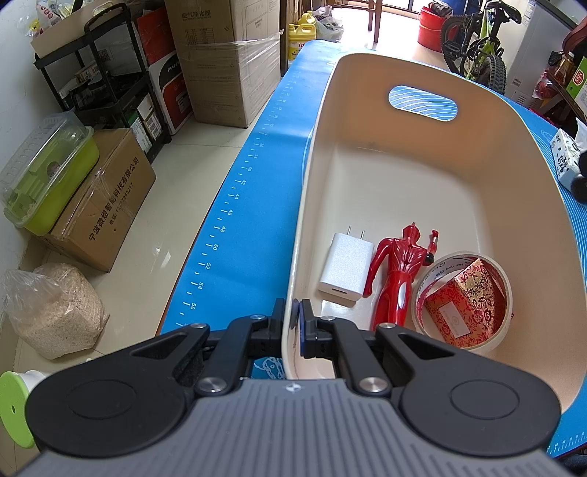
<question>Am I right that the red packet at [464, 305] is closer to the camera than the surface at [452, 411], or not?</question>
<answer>No</answer>
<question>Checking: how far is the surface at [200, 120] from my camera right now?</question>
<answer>101.0 cm</answer>
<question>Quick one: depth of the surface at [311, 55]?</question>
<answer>43.3 cm</answer>
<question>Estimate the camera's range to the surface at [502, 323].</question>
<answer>15.4 cm</answer>
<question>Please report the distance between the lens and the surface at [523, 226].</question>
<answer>19.0 cm</answer>
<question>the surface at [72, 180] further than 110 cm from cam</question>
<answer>No</answer>
